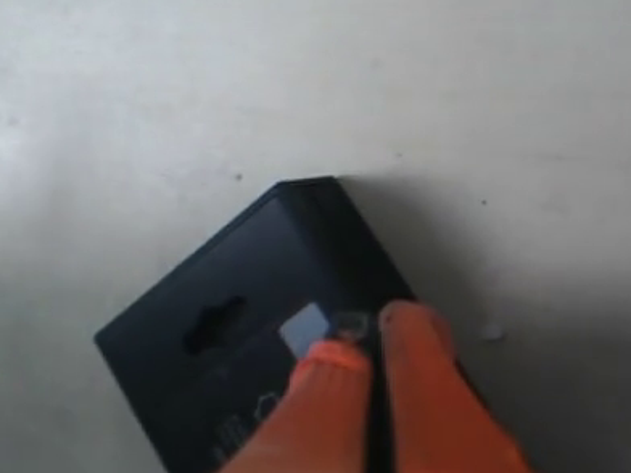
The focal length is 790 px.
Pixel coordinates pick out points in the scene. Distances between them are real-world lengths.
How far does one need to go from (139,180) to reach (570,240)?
96 mm

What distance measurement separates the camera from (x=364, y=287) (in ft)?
0.446

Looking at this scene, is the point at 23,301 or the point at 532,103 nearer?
the point at 532,103

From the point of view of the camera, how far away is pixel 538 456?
0.147 meters

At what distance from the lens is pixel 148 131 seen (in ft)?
0.589

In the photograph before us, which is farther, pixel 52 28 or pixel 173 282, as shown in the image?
pixel 52 28

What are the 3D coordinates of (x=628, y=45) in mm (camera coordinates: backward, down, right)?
(-130, -33, 54)

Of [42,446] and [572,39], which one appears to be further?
[42,446]

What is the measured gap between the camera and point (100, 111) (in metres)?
0.185

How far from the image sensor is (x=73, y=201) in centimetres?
19.2

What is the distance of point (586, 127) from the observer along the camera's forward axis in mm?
135

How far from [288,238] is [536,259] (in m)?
0.045

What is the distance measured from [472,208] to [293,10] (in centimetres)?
5.5

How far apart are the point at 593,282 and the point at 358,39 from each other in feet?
0.210

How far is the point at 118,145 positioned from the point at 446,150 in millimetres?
78

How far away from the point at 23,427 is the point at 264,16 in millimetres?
117

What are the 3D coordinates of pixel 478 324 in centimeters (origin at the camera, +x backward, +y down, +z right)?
(-14.9, 1.6, 3.1)

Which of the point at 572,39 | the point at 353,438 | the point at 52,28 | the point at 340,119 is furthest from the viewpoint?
the point at 52,28

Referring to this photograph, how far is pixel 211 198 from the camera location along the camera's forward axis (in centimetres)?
17.4

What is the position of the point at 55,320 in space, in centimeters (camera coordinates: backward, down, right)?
(-19.8, 1.9, -6.1)

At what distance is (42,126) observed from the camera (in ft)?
0.636

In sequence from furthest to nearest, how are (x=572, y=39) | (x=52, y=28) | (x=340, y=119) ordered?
(x=52, y=28) > (x=340, y=119) > (x=572, y=39)

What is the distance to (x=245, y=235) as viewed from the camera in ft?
0.459
